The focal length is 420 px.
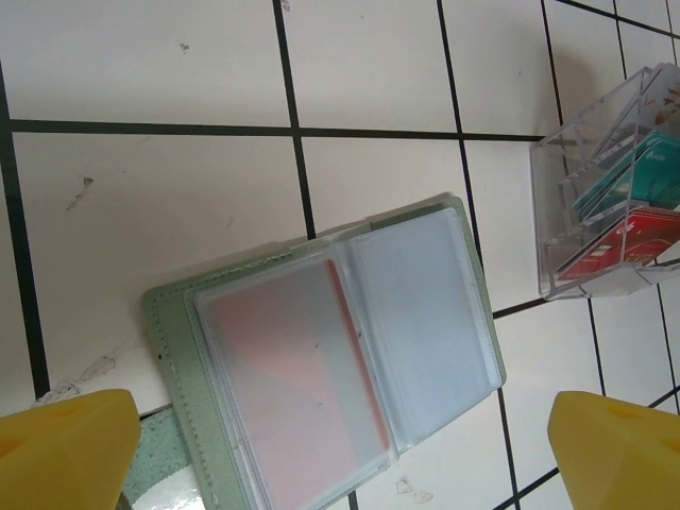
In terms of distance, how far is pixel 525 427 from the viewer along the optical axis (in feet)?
0.775

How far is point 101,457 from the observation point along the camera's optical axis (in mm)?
82

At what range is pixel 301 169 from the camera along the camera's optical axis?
0.177 meters

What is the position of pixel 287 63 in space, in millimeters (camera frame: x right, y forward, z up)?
(-22, 178, 83)

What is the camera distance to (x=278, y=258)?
167 mm

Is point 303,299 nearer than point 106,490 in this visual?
No

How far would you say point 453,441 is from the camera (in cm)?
20.8

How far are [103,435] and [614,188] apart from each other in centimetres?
24.7

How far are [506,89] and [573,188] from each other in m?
0.071

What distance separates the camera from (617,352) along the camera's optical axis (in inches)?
11.47

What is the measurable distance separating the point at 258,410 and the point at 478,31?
23.6 centimetres

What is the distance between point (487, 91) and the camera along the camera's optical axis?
0.795 ft

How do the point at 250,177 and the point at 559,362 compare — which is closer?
the point at 250,177

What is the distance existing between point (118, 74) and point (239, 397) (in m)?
0.122

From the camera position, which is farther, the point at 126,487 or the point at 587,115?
the point at 587,115

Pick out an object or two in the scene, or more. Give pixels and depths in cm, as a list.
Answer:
- card holder [328,361]: 17.2 cm
- red card [292,372]: 16.3 cm

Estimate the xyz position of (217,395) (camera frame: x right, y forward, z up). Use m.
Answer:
(-0.043, 0.149, -0.049)

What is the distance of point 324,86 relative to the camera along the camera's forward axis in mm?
187
